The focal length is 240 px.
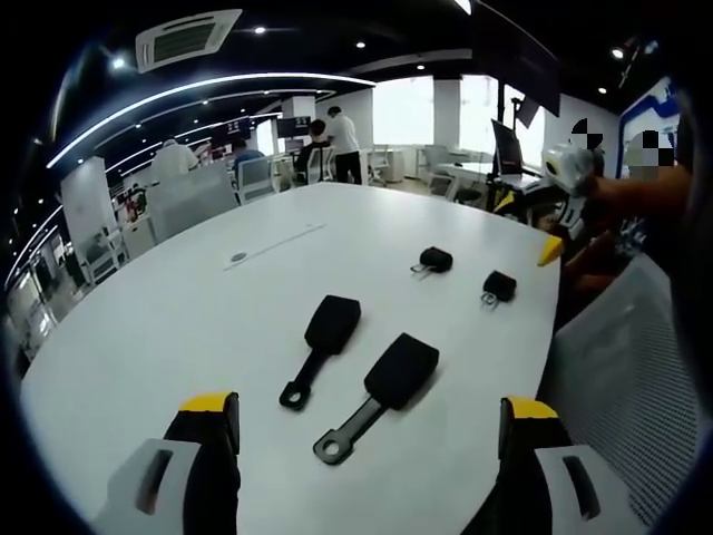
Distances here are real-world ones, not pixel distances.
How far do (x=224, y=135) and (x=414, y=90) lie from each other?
4.160m

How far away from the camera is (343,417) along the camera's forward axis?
19.9 cm

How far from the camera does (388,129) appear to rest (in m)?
4.295

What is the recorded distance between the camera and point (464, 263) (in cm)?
41.4

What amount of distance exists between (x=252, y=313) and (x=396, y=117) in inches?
205.15

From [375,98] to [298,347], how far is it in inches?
225.44

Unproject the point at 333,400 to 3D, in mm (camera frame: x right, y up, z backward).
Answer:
(-33, -118, -214)

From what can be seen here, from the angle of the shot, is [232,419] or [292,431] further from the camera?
[292,431]

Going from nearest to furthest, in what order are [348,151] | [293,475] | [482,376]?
1. [293,475]
2. [482,376]
3. [348,151]

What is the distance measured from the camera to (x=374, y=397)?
0.205 metres

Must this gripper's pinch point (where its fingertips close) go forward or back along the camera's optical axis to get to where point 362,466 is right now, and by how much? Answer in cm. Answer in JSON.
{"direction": "forward", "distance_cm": 4.3}

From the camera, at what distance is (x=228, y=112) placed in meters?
4.258

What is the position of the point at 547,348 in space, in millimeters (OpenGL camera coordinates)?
(242, -87, -239)

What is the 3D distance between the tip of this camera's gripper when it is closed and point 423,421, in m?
0.116

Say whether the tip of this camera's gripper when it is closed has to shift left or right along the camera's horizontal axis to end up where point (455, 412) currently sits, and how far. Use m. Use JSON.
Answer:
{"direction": "right", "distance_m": 0.083}

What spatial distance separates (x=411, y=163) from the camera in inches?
163.17

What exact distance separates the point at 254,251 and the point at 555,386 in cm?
59.8

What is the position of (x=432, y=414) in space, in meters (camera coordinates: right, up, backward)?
(0.064, -0.127, -0.197)

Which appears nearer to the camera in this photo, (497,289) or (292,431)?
(292,431)

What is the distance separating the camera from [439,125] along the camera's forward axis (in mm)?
3603

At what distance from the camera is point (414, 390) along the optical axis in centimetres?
20.4

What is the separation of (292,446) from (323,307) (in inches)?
6.68

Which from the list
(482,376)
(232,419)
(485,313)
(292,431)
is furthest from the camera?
(485,313)

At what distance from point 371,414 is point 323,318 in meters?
0.127

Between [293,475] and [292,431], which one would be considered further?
[292,431]

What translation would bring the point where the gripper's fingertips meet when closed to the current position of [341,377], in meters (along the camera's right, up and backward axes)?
(-0.030, -0.042, -0.123)

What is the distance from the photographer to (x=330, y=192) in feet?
2.891
